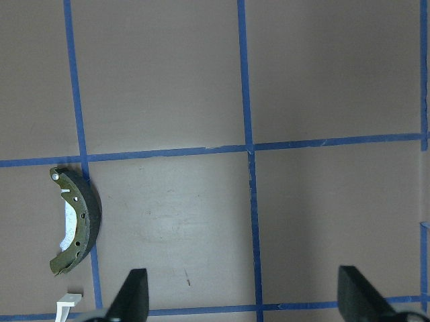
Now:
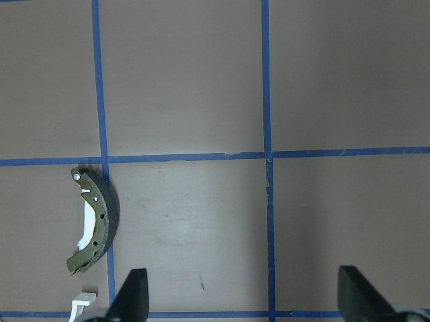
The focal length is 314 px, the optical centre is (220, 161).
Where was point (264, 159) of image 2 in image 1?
[246, 152]
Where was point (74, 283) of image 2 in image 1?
[58, 284]
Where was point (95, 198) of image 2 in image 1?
[75, 198]
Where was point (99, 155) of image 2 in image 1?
[78, 154]
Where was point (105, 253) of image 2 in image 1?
[89, 253]
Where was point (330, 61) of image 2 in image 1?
[308, 50]
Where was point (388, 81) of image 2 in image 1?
[367, 69]
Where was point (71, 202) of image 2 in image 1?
[51, 202]
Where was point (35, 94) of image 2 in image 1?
[10, 94]
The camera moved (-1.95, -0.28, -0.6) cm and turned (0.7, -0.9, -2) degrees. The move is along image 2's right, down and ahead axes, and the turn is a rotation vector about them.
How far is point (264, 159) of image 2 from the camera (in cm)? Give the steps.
Same point in image 1: (246, 152)
Lens distortion: small
Corrected for the turn = (246, 152) rotated by (-0.7, 0.9, 2) degrees = (251, 157)
Parallax in x = 251 - 264 = -13 px
Pixels from centre = 251 - 220 = 31 px
Depth = (focal length · move right - pixels from centre · move ahead) / parallax = (314 · (-1.95) - 31 · (-0.6)) / (-13) = (-612.3 - (-18.6)) / (-13) = -593.7 / (-13) = 45.7 cm
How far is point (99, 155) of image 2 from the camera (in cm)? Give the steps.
Same point in image 1: (78, 154)
Lens distortion: small
Corrected for the turn = (78, 154) rotated by (-0.7, 0.9, 2) degrees = (84, 153)
Parallax in x = 84 - 99 = -15 px
Pixels from centre = 84 - 220 = -136 px
Depth = (focal length · move right - pixels from centre · move ahead) / parallax = (314 · (-1.95) - (-136) · (-0.6)) / (-15) = (-612.3 - 81.6) / (-15) = -693.9 / (-15) = 46.3 cm
